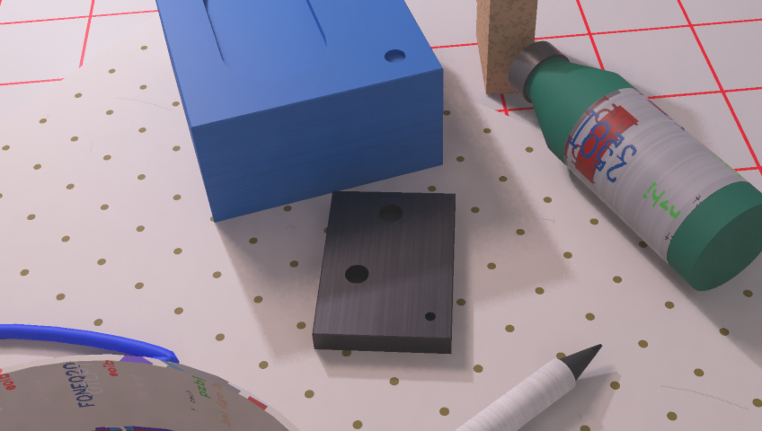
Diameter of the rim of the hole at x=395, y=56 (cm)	1.0
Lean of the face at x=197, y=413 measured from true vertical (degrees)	2
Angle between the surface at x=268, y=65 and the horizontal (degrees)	0
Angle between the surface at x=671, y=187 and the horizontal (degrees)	35
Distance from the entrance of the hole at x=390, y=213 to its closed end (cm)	0.4
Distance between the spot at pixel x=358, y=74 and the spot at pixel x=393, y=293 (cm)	10.4
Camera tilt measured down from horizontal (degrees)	47
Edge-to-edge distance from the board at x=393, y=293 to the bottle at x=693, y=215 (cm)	5.3
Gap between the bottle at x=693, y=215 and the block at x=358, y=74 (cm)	4.5
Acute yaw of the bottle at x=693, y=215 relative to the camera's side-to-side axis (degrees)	60
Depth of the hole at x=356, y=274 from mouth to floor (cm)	0.7
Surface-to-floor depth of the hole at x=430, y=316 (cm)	0.6
